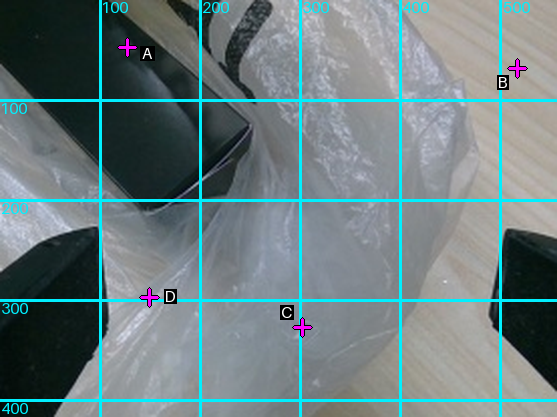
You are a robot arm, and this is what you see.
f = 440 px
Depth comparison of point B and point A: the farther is point B.
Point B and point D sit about twenty-one centimetres from each other.
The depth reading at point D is nineteen centimetres.
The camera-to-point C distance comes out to eighteen centimetres.
